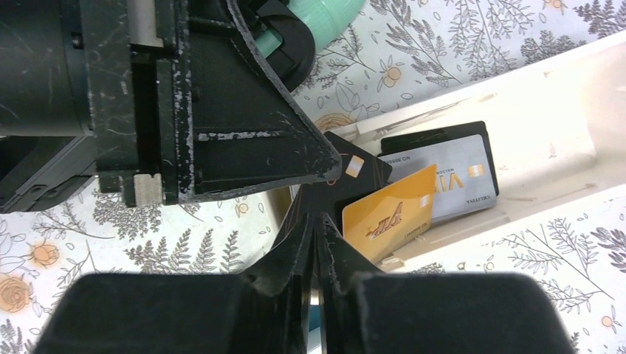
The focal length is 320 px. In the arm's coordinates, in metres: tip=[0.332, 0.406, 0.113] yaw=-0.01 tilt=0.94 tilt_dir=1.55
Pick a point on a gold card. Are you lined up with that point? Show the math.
Gold card: pixel (387, 217)
Going straight down, the gripper lands at: (314, 212)
Offset right in the image: about 0.044 m
Offset up in the image: about -0.002 m
Image right, in the arm's axes = (cos(yaw), sin(yaw)) = (cos(-0.01), sin(-0.01)) = (1.000, -0.010)
Image up, in the arm's axes = (-sin(yaw), cos(yaw)) = (0.010, 1.000)
Move = offset right * image right + offset up * image up = 0.044 * (1.000, -0.010) + (-0.002) * (0.010, 1.000) = (0.044, -0.002) m
Goal = tip + move = (0.332, 0.406) + (0.044, -0.002) = (0.376, 0.404) m
Distance to move = sqrt(0.044^2 + (-0.002)^2) = 0.044 m
Lined up (within 0.02 m)? 0.044 >= 0.02, so no
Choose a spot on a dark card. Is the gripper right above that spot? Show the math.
Dark card: pixel (322, 197)
Going straight down, the gripper lands at: (314, 212)
Offset right in the image: about 0.005 m
Offset up in the image: about 0.010 m
Image right, in the arm's axes = (cos(yaw), sin(yaw)) = (cos(-0.01), sin(-0.01)) = (1.000, -0.010)
Image up, in the arm's axes = (-sin(yaw), cos(yaw)) = (0.010, 1.000)
Move = offset right * image right + offset up * image up = 0.005 * (1.000, -0.010) + 0.010 * (0.010, 1.000) = (0.005, 0.010) m
Goal = tip + move = (0.332, 0.406) + (0.005, 0.010) = (0.337, 0.416) m
Distance to move = sqrt(0.005^2 + 0.010^2) = 0.011 m
Lined up (within 0.02 m)? 0.011 < 0.02, so yes
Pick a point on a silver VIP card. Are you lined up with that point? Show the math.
Silver VIP card: pixel (463, 184)
Going straight down, the gripper lands at: (314, 212)
Offset right in the image: about 0.113 m
Offset up in the image: about 0.020 m
Image right, in the arm's axes = (cos(yaw), sin(yaw)) = (cos(-0.01), sin(-0.01)) = (1.000, -0.010)
Image up, in the arm's axes = (-sin(yaw), cos(yaw)) = (0.010, 1.000)
Move = offset right * image right + offset up * image up = 0.113 * (1.000, -0.010) + 0.020 * (0.010, 1.000) = (0.113, 0.019) m
Goal = tip + move = (0.332, 0.406) + (0.113, 0.019) = (0.445, 0.425) m
Distance to move = sqrt(0.113^2 + 0.019^2) = 0.115 m
Lined up (within 0.02 m)? 0.115 >= 0.02, so no
